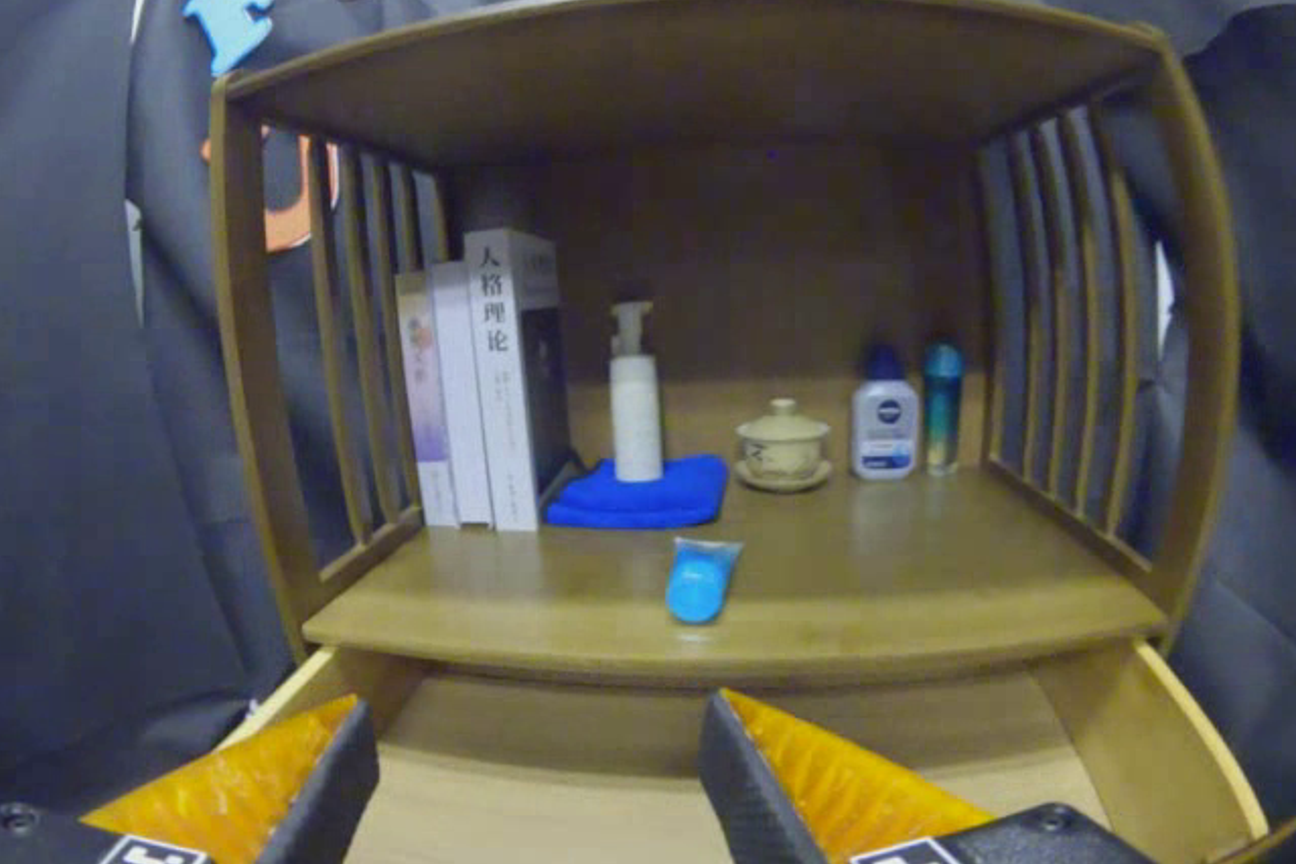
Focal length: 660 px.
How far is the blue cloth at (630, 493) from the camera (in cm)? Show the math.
Actual span ≈ 13.9 cm
Edge pixels: (557, 497), (723, 490)
Apparent span = sqrt((723 - 557)^2 + (497 - 490)^2) = 166 px
Distance from the camera = focal length * actual span / apparent span = 660 * 13.9 / 166 = 55.3 cm
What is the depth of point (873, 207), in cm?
51.7
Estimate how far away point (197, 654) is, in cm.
108.7
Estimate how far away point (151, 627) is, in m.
1.003
